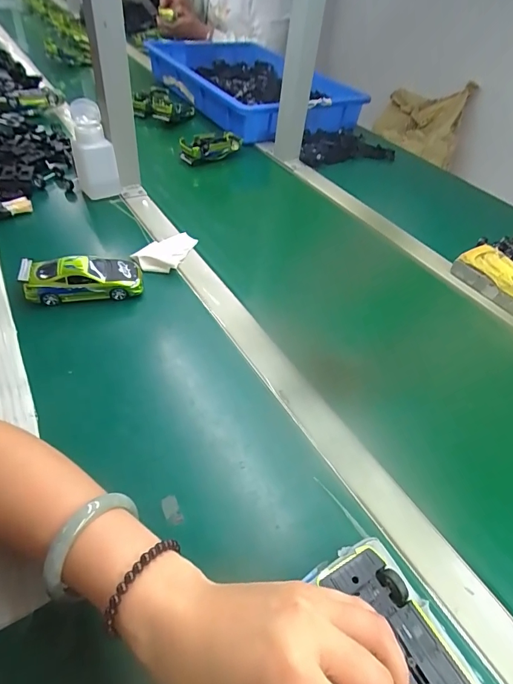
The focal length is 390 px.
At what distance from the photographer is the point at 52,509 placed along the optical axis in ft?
0.855

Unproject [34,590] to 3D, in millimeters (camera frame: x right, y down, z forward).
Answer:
(-152, 171, 270)

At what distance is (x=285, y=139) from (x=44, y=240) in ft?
1.608

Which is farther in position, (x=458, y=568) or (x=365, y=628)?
(x=458, y=568)

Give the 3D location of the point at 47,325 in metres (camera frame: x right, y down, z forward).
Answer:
(-0.240, -0.018, 0.450)

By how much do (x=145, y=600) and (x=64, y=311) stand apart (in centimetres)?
35.9

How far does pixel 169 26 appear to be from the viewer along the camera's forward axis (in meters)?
1.152

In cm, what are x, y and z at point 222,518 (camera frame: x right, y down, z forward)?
(-2.8, 14.4, 32.1)

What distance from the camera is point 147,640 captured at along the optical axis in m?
0.194

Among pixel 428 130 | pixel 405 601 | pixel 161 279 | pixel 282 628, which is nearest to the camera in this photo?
pixel 282 628

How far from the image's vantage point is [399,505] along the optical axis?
345 millimetres

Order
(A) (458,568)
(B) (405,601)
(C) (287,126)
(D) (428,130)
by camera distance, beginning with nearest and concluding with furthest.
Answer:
(B) (405,601)
(A) (458,568)
(C) (287,126)
(D) (428,130)

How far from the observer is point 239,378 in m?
0.410

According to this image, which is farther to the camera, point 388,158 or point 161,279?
point 388,158

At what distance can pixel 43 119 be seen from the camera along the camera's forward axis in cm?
83.4

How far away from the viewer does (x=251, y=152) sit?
2.658 ft

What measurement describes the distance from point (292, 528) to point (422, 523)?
0.369 feet

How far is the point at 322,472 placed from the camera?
35.2 cm

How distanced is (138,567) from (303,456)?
0.182 metres

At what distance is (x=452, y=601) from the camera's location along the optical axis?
0.296 m

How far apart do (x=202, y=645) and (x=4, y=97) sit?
106.8cm

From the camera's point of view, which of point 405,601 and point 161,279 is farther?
point 161,279

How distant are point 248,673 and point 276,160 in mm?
830
